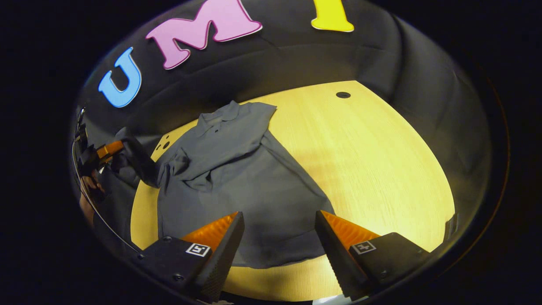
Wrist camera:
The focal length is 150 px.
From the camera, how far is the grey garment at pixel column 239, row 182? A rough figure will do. About 31 cm
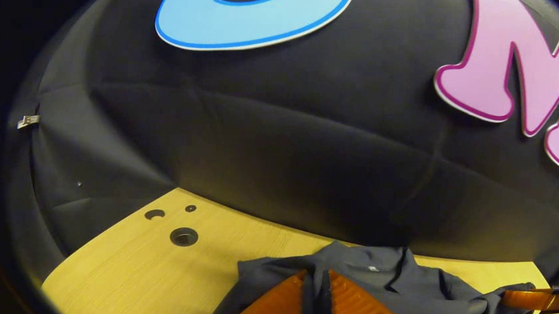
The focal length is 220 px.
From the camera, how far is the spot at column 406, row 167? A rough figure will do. About 23 cm
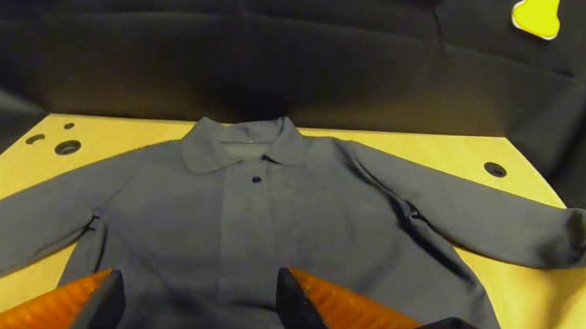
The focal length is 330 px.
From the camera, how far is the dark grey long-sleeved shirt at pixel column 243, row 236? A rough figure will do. About 40 cm
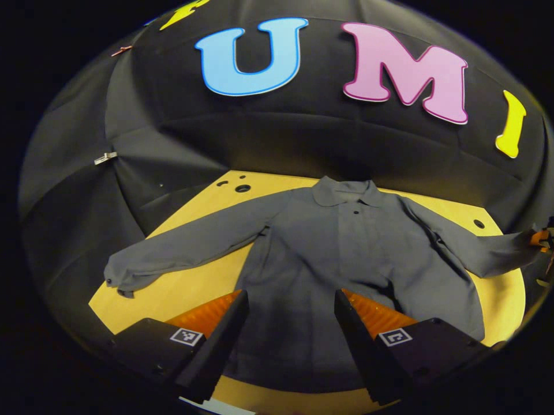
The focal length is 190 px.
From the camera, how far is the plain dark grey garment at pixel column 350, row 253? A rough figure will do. About 34 cm
